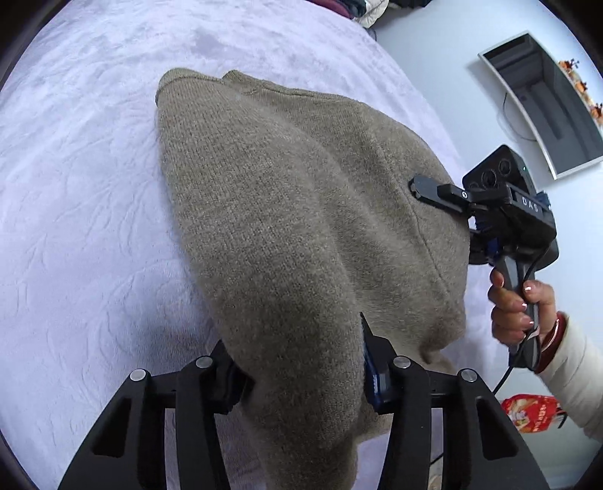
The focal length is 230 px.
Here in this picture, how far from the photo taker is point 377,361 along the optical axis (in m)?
0.078

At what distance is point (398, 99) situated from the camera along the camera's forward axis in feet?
1.009

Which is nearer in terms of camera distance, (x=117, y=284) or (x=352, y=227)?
(x=117, y=284)

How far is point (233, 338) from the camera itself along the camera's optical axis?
0.256 ft

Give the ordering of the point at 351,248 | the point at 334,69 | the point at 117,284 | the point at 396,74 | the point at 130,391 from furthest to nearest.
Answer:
the point at 396,74
the point at 334,69
the point at 351,248
the point at 117,284
the point at 130,391

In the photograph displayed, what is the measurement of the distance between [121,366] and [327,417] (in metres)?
0.102

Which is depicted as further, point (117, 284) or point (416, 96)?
point (416, 96)

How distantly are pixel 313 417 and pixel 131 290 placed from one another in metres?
0.105

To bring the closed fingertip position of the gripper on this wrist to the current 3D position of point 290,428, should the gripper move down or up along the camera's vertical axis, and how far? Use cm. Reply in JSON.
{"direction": "down", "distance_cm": 2.8}

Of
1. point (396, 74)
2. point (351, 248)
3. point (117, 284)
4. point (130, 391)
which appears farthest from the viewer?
point (396, 74)

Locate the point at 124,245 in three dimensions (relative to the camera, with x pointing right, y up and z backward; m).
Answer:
(-0.098, 0.006, -0.098)

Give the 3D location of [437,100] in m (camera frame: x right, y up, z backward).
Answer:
(0.407, 0.479, -0.495)

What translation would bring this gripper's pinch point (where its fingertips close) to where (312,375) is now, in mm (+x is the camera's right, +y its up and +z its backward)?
(3, -6, 58)

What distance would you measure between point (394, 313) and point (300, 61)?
29.4 centimetres

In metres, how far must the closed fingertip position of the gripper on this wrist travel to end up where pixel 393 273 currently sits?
0.062

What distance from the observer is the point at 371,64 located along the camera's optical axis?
30.1cm

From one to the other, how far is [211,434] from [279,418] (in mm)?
32

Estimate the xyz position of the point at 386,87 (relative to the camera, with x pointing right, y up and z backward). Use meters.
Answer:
(0.140, 0.290, -0.299)

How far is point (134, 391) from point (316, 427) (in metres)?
0.065

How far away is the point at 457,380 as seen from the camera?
6.1cm

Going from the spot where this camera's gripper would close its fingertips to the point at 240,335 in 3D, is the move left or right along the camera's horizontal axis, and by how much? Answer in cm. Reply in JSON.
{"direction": "left", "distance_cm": 2.2}

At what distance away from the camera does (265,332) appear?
76 mm

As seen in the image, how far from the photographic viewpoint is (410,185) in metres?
0.159

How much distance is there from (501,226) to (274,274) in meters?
0.198

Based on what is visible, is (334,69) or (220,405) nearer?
(220,405)

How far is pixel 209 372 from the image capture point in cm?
6.9

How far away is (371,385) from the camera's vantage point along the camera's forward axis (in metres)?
0.071
